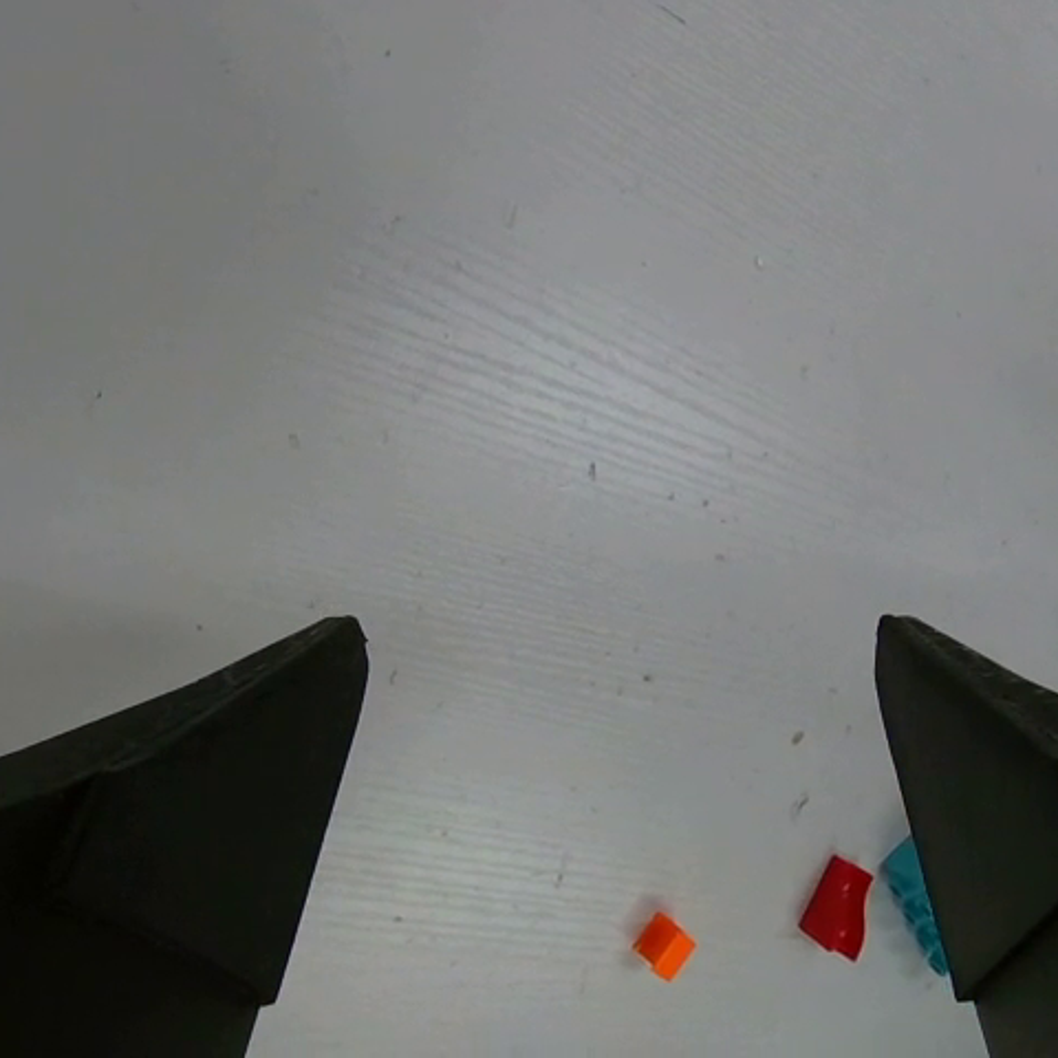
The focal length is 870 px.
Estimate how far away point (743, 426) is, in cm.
30.1
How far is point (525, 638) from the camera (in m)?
0.272
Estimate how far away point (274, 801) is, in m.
0.116
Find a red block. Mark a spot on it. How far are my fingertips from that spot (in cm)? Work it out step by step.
Where the fingertips would meet: at (613, 635), depth ≈ 14.9 cm
Red block: at (834, 920), depth ≈ 33.0 cm
Forward = object depth - fingertip depth = 33.0 - 14.9 = 18.1 cm
Right of the fingertips ≈ 7.8 cm
Down from the fingertips ≈ 12.9 cm
Total distance = √(forward² + right² + down²) = √(18.1² + 7.8² + 12.9²) = 23.6 cm
